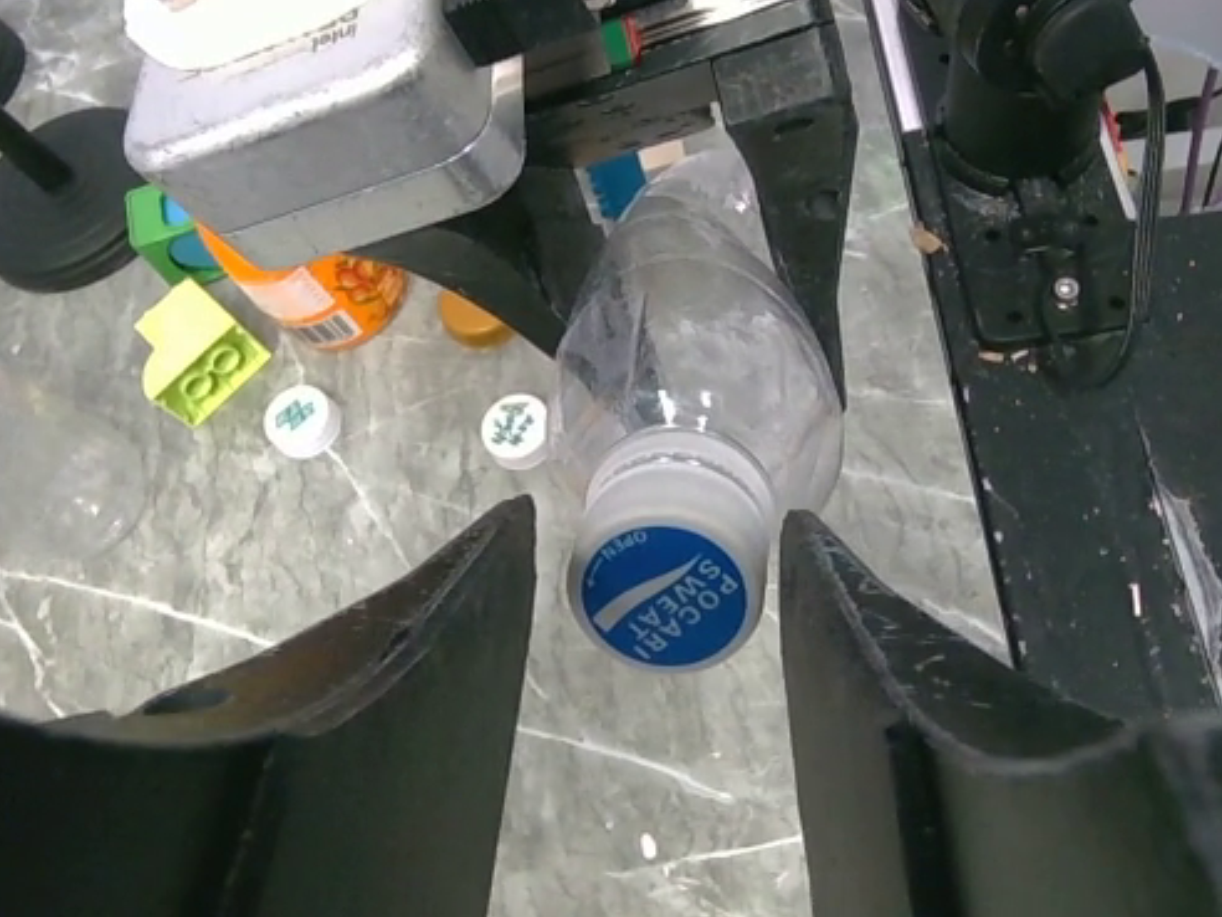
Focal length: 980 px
between the blue-white cap at column 676, row 533 and the yellow-green block at column 199, row 361, the smaller one irl is the blue-white cap.
Pushing the yellow-green block at column 199, row 361 to the blue-white cap at column 676, row 533 moves it, in depth from the camera, closer
the way the yellow-green block at column 199, row 361 has to move sideways to be horizontally centred in the shot: right.
Left/right direction to push the blue-white cap at column 676, row 533 to the yellow-green block at column 199, row 361: left.
In this shot, the vertical image direction of the blue-white cap at column 676, row 533 with respect to the yellow-green block at column 199, row 361 is down.
